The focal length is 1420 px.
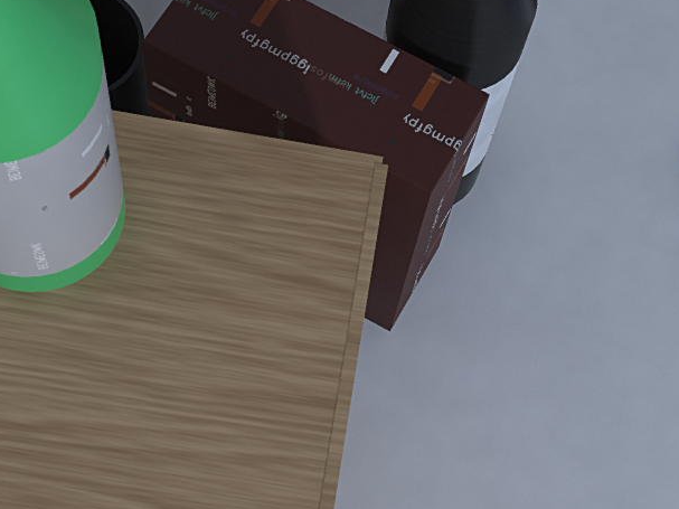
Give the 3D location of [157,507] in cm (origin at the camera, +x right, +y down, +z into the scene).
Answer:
(-6.5, 9.0, 50.6)

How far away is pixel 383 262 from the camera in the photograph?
0.78 metres

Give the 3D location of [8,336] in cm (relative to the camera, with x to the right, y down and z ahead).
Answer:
(-12.3, 3.0, 52.7)

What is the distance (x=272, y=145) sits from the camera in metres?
0.57

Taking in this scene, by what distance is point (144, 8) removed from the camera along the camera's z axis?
0.94 meters

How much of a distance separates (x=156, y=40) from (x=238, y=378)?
24.0 cm

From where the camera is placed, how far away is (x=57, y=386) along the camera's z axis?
52.1 cm

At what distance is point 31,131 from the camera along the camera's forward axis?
0.43 metres

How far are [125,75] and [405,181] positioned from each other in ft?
0.64

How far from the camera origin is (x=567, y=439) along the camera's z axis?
84.0 cm

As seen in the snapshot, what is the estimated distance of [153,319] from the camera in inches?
21.01

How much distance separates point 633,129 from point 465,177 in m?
0.14

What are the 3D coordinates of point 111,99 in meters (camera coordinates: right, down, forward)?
(-0.128, -0.087, 0.795)

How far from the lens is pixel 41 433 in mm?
513

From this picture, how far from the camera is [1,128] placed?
16.57 inches
